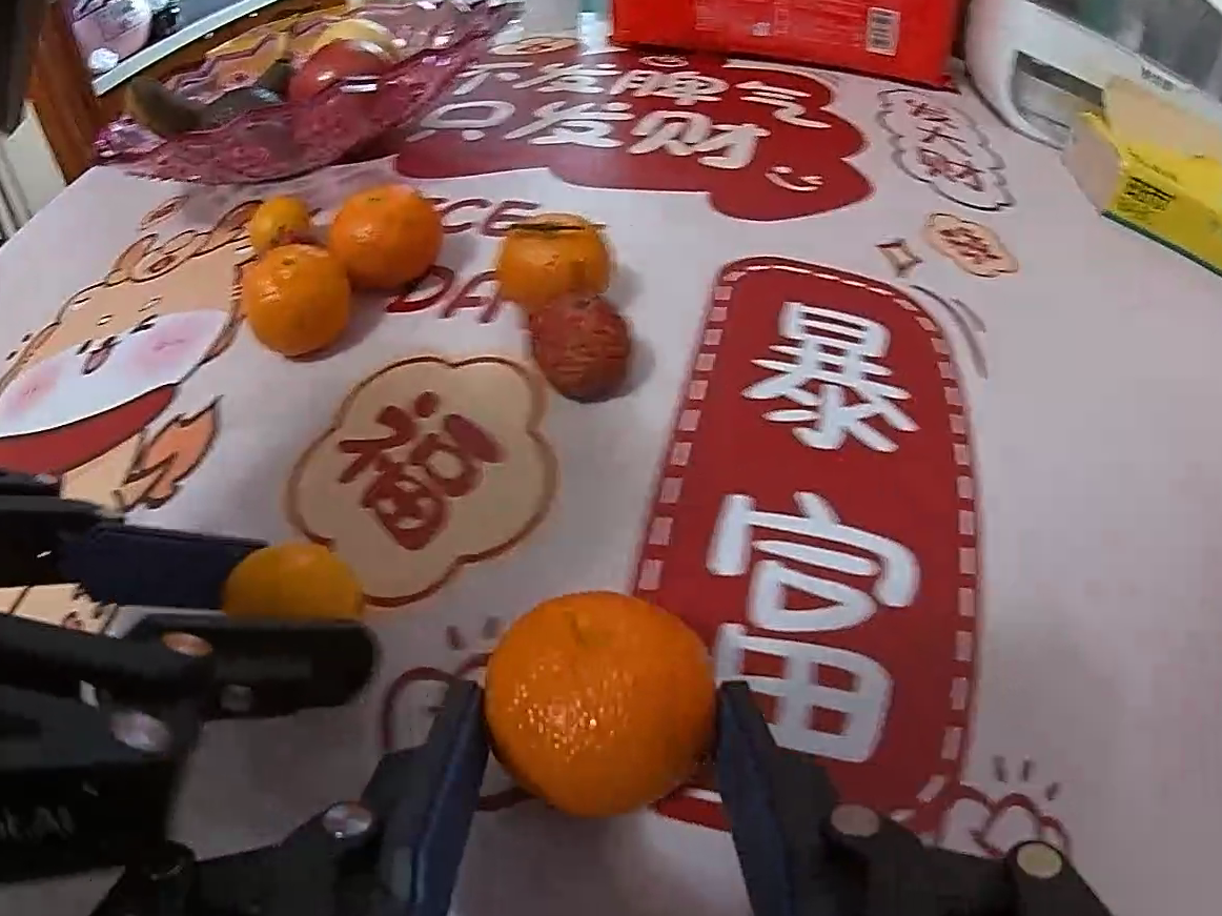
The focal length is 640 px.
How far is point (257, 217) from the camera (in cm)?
23.3
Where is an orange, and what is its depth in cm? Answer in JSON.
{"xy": [598, 686], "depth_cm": 10.4}
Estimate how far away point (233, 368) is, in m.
0.212
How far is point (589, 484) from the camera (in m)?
0.177
